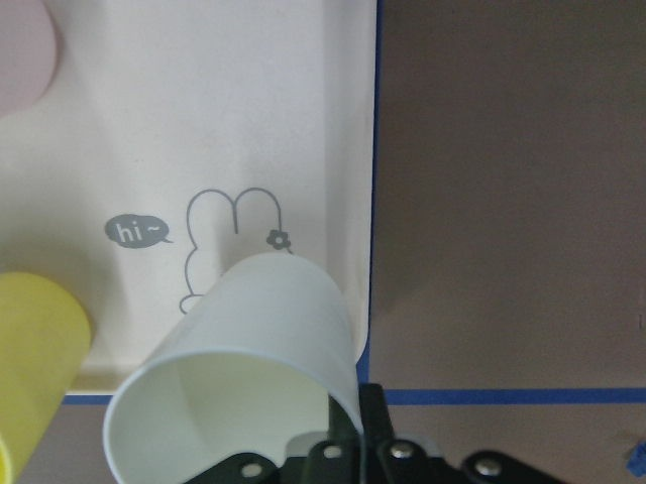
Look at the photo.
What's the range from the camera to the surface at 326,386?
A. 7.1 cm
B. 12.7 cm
B. 12.7 cm
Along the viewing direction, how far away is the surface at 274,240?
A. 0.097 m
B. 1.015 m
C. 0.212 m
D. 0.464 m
C. 0.212 m
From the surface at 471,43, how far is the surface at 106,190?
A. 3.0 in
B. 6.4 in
B. 6.4 in
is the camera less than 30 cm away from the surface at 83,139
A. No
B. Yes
B. Yes
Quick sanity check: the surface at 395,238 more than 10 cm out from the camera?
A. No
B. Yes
B. Yes
